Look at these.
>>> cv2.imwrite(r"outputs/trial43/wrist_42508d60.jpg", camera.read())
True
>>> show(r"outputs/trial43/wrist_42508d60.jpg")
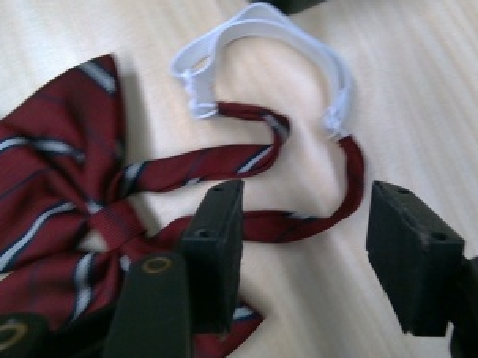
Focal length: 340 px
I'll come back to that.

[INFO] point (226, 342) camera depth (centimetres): 12.8
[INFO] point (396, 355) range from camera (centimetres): 13.3
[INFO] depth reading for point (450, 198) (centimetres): 13.5
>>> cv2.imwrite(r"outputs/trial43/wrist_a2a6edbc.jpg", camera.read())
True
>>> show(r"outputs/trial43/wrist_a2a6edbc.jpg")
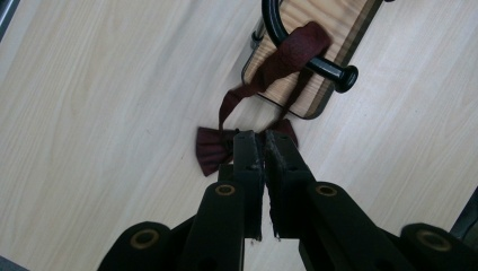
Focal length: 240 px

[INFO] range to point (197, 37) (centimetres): 29.0
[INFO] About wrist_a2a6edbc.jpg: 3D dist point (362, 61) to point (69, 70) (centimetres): 35.4
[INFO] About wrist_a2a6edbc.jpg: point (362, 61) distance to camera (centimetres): 29.3
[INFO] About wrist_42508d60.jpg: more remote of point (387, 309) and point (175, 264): point (387, 309)
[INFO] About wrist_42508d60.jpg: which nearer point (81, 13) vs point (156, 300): point (156, 300)
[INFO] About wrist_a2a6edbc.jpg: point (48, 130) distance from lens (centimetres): 29.8
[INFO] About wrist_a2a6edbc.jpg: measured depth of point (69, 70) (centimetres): 29.2
